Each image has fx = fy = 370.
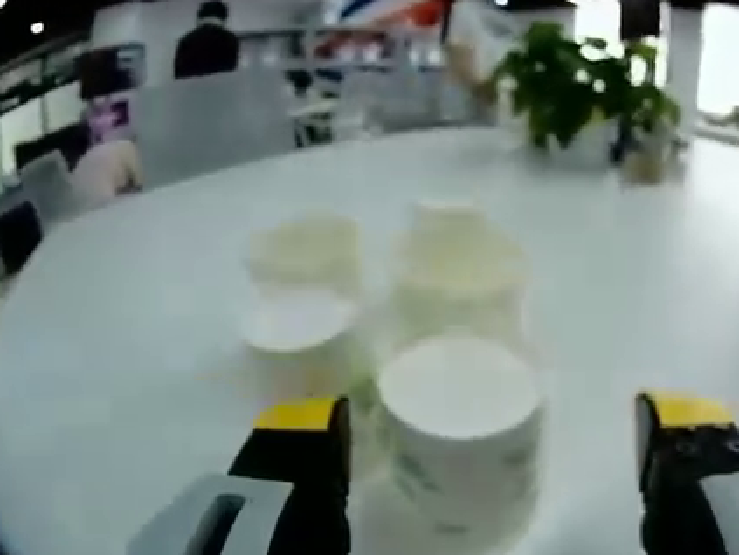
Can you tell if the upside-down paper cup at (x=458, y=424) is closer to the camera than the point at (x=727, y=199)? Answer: Yes
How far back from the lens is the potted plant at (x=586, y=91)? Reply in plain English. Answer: Depth: 50.8 cm.
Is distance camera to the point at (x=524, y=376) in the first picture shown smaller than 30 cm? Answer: Yes
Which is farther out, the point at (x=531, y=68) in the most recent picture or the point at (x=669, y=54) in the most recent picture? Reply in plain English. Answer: The point at (x=669, y=54) in the most recent picture is deeper.
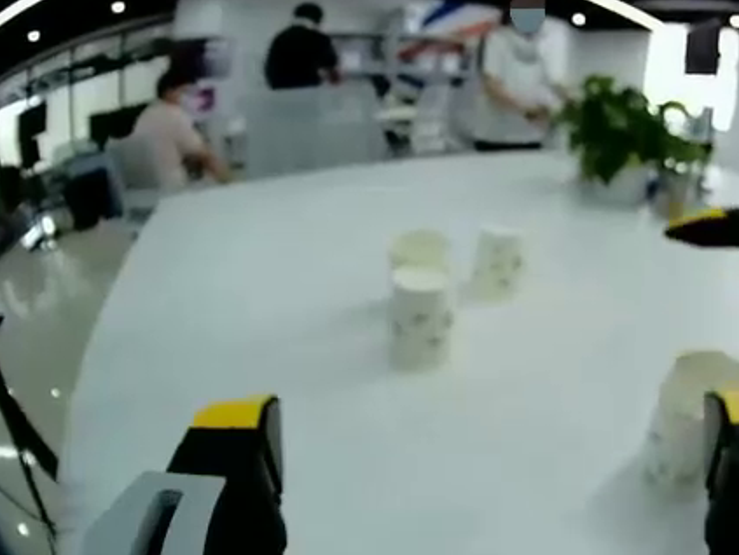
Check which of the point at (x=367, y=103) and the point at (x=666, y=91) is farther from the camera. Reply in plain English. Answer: The point at (x=666, y=91) is farther.
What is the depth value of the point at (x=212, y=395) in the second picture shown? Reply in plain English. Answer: Somewhere near 32.9 cm.
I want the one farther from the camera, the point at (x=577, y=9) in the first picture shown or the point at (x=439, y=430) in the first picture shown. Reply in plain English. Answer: That's the point at (x=577, y=9) in the first picture shown.
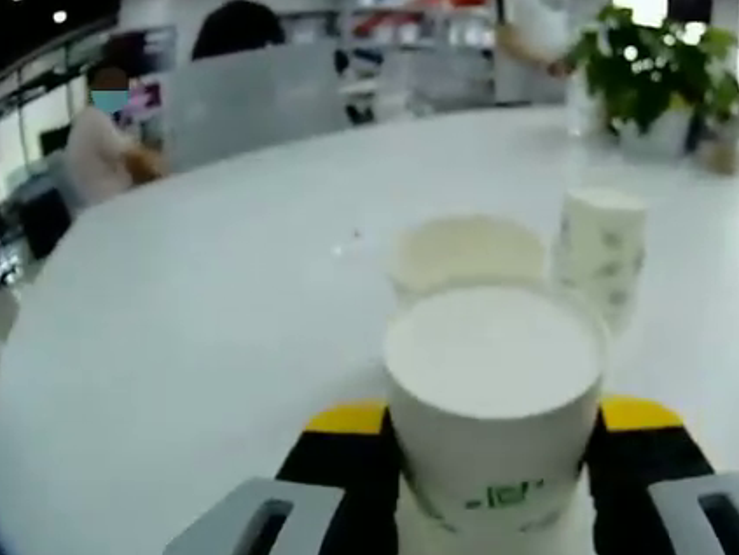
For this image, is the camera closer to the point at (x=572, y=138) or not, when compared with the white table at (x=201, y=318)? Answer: No
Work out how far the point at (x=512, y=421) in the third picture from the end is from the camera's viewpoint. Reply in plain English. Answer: That's 9.3 cm.
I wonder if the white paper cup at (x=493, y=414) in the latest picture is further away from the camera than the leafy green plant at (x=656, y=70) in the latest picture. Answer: No
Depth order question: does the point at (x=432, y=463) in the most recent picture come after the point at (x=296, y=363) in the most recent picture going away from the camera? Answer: No
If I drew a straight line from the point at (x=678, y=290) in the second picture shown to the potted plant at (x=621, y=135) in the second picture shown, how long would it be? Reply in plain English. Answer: Somewhere around 41.2 cm.
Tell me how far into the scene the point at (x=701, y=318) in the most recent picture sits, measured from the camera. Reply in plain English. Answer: The camera is 18.6 cm from the point at (x=701, y=318) in the most recent picture.
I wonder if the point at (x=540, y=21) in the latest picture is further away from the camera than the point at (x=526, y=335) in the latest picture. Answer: Yes
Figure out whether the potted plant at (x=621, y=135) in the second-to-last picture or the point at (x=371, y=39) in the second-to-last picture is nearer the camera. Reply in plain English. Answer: The potted plant at (x=621, y=135) in the second-to-last picture.
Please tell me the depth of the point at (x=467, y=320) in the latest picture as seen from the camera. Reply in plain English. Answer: Somewhere near 8.9 cm.
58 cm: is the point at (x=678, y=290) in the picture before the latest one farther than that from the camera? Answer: No
